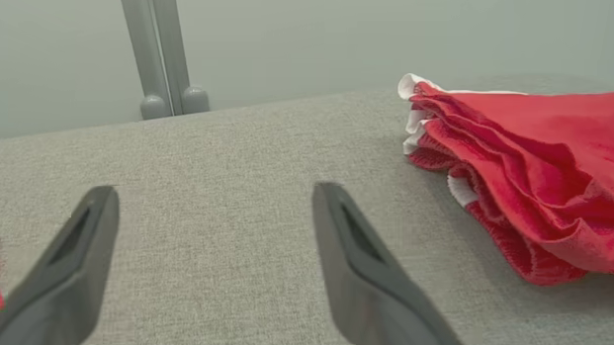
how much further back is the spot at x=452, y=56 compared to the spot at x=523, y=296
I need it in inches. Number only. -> 21.4
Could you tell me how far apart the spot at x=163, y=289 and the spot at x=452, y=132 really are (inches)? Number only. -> 7.2
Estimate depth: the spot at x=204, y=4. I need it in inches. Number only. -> 26.2
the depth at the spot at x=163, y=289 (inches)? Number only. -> 9.9
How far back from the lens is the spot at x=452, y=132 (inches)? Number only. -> 11.7
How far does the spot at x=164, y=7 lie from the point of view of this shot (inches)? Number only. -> 25.8
